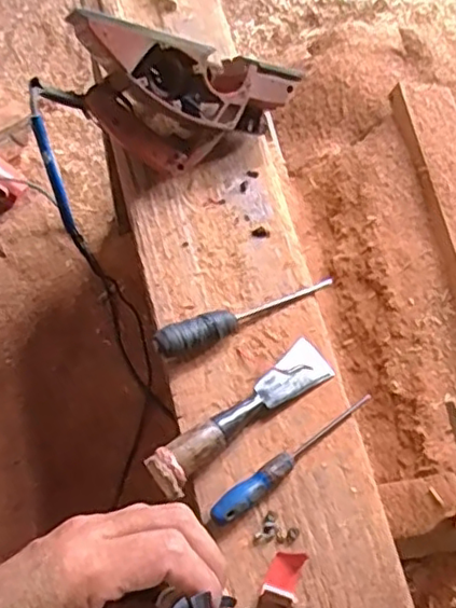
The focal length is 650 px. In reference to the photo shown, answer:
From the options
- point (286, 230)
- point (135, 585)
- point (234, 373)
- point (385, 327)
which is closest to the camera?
point (135, 585)

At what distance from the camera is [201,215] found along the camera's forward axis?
0.838m

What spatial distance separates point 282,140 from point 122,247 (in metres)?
0.445

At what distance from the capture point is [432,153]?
1037mm

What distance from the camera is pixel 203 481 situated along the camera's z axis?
700 millimetres

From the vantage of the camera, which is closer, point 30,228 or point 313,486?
point 313,486

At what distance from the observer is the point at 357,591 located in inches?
26.71

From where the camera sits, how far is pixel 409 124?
1.070 m

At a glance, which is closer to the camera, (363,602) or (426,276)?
(363,602)

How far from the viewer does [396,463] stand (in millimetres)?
920

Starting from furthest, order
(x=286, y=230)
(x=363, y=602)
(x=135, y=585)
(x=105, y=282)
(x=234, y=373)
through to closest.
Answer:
1. (x=105, y=282)
2. (x=286, y=230)
3. (x=234, y=373)
4. (x=363, y=602)
5. (x=135, y=585)

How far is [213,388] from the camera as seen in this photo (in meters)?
0.749

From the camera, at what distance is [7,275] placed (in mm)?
1514

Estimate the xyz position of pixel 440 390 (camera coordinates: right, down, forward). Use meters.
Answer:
(0.299, 0.123, 0.919)

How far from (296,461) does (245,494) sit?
2.93 inches

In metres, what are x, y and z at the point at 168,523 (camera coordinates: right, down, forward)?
(-0.029, 0.106, 0.311)

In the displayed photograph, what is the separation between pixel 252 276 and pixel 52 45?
4.217 ft

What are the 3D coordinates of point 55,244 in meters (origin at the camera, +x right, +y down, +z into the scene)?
(-0.402, -0.138, 1.534)

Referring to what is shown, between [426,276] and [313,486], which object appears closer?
[313,486]

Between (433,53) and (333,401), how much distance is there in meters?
0.806

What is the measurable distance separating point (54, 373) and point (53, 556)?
1.213 meters

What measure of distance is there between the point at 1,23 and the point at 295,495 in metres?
1.624

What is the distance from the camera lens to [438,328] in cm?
94.5
